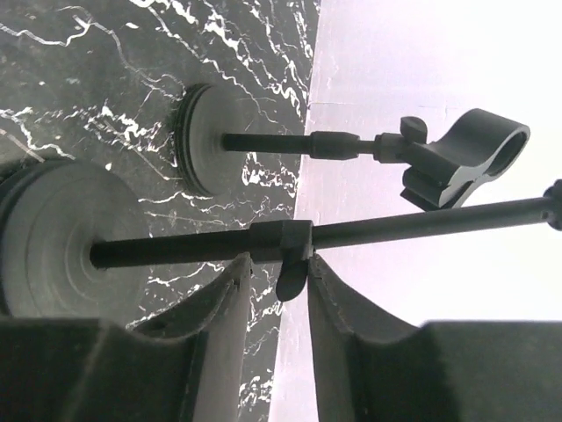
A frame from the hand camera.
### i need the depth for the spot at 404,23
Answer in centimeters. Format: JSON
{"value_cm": 59.5}

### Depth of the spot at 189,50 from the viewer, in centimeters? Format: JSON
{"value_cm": 30.4}

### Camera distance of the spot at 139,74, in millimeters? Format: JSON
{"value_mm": 254}

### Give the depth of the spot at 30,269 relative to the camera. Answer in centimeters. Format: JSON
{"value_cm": 17.2}

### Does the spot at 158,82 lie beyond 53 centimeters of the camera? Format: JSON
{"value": false}

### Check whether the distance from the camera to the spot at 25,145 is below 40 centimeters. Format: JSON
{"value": true}

